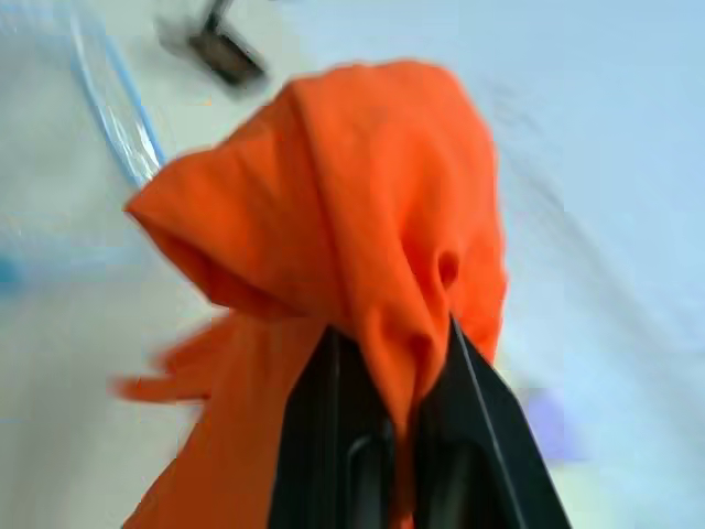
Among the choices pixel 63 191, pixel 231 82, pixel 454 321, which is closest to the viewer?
pixel 454 321

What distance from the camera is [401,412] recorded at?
0.064 m

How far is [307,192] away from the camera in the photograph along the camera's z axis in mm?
75

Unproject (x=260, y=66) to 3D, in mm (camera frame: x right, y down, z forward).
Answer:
(-106, -246, 534)

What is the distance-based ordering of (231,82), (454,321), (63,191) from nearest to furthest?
(454,321) < (63,191) < (231,82)

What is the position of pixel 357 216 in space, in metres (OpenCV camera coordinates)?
(0.002, -0.008, 0.068)

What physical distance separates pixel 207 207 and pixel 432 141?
4.3 cm

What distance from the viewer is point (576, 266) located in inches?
23.70

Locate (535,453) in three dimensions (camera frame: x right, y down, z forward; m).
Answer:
(0.027, 0.027, 0.061)

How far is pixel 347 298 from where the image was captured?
0.222 feet

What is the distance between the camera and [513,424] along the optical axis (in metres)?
0.062

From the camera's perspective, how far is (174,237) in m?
0.082

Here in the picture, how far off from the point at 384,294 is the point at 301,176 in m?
0.027

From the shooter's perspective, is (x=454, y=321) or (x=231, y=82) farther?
(x=231, y=82)

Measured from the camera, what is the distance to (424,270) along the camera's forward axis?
7.2cm

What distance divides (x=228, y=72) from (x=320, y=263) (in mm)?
523

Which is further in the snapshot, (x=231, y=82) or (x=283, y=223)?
(x=231, y=82)

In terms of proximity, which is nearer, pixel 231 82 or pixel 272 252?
pixel 272 252

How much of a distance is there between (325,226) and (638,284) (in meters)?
0.630

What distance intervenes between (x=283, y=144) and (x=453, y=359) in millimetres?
48

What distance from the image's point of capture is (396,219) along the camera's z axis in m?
0.072

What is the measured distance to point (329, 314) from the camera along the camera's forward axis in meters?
0.071

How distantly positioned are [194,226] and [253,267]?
0.013 m
